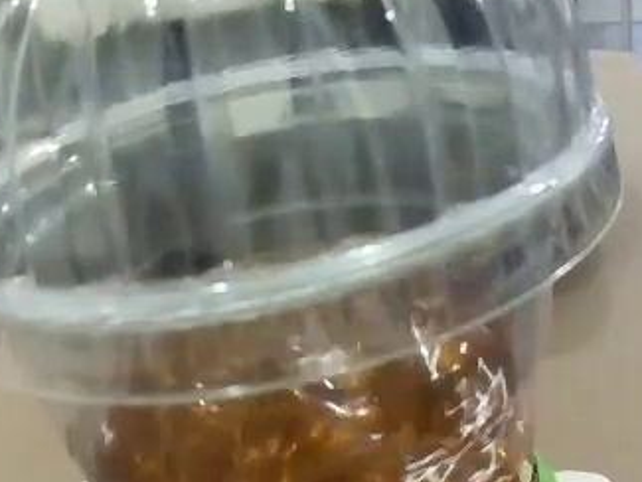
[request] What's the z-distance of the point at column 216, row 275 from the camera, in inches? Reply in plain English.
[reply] The distance between the lens and the point at column 216, row 275 is 3.0 in.
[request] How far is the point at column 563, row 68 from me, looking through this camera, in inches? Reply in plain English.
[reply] The point at column 563, row 68 appears at a camera distance of 3.3 in.
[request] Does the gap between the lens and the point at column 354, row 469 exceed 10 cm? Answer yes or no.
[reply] no
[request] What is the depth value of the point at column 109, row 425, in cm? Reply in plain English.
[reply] The estimated depth of the point at column 109, row 425 from the camera is 8.4 cm.
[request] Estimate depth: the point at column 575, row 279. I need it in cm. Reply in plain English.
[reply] Measured from the camera, the point at column 575, row 279 is 29.9 cm away.
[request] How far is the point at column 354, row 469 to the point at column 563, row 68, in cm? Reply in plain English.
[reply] The distance from the point at column 354, row 469 to the point at column 563, row 68 is 5.7 cm.
